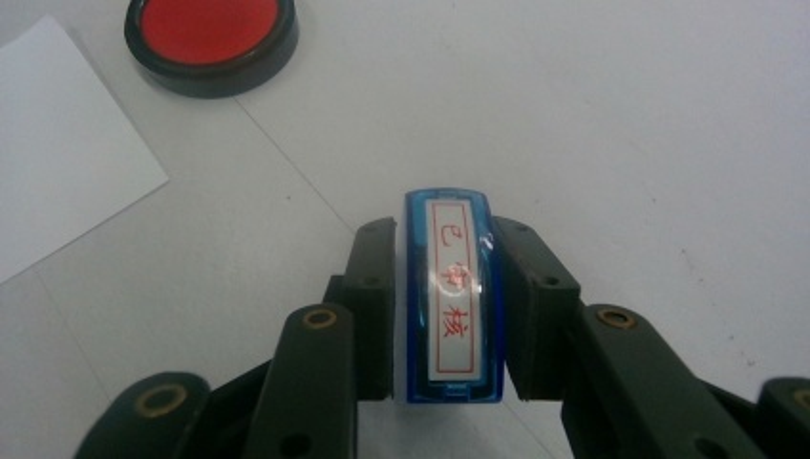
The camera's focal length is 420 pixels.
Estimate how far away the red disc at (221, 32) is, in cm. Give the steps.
Physical size ≈ 5.2 cm
Edge pixels: (142, 32), (270, 32)
Size in pixels = 270 − 142 = 128 px
Depth = focal length × physical size / size in pixels = 420 × 5.2 / 128 = 17.1 cm
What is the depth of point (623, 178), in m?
0.160
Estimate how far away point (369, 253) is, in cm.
8.8
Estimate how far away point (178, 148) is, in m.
0.161
